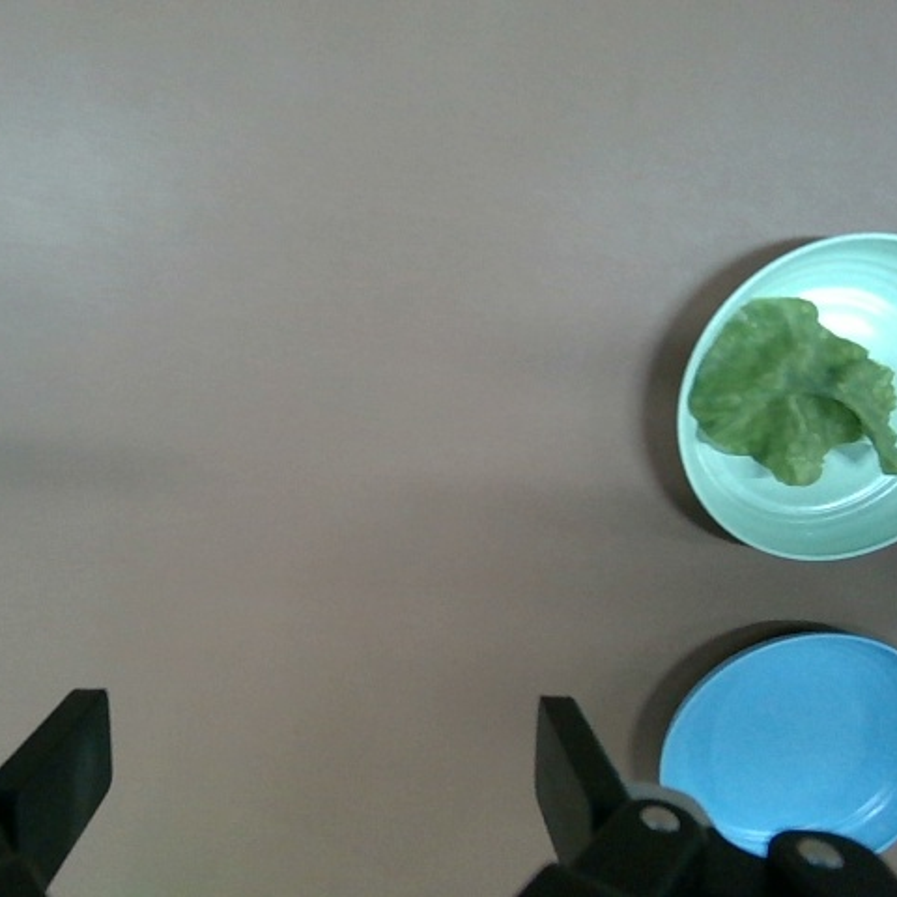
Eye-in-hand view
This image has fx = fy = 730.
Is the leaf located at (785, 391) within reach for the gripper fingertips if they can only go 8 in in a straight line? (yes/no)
No.
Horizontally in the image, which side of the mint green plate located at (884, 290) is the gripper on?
left
